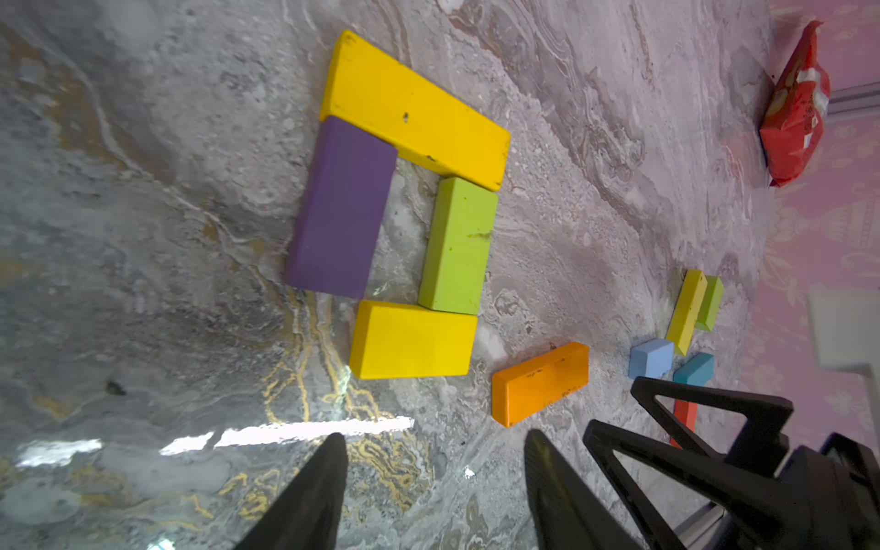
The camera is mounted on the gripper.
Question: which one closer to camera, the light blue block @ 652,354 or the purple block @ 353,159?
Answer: The purple block.

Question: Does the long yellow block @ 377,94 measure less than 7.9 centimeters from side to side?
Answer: Yep.

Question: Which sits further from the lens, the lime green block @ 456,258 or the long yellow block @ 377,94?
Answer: The lime green block.

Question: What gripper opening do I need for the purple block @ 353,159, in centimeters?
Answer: 3.0 centimeters.

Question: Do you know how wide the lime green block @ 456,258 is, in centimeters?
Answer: 3.2 centimeters.

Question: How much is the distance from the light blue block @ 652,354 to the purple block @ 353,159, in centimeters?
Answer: 31.6 centimeters.

